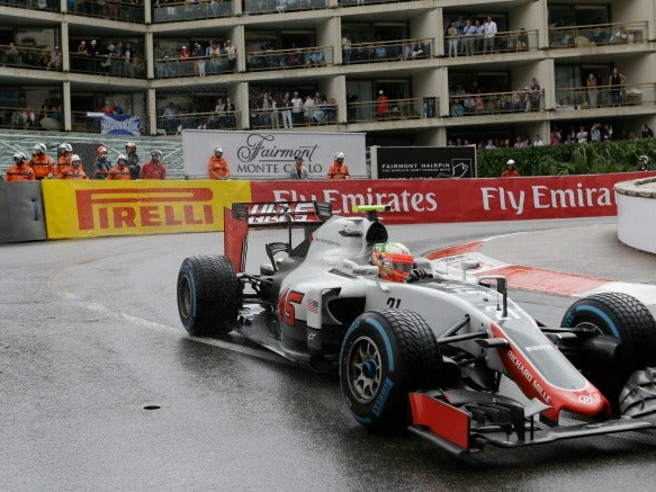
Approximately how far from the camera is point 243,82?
48.4m

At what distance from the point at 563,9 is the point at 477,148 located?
9.28 m

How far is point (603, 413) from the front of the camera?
551 centimetres

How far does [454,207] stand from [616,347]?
795 inches

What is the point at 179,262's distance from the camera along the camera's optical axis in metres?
15.6

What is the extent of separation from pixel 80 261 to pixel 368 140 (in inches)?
1408

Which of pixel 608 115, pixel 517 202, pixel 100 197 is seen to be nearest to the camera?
pixel 100 197

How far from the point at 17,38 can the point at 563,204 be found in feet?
103

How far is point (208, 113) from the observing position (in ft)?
160

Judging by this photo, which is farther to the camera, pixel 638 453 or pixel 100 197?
pixel 100 197

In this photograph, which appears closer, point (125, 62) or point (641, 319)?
point (641, 319)

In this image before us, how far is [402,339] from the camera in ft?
18.8

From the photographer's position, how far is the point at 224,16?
49.4 m

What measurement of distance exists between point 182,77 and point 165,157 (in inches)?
396

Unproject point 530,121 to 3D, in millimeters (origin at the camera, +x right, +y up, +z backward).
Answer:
(9454, 5830, -47434)

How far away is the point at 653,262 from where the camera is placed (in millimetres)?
14039

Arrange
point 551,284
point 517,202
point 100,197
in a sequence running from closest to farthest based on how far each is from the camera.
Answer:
1. point 551,284
2. point 100,197
3. point 517,202

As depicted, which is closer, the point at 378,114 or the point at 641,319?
the point at 641,319

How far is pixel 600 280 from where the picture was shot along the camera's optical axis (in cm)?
1251

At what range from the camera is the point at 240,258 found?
1021 cm

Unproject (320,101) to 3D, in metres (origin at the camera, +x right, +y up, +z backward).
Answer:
(-0.37, 6.77, -47.85)

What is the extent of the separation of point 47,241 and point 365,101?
3043 centimetres

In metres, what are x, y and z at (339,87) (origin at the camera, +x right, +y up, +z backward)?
(0.54, 7.54, -48.40)
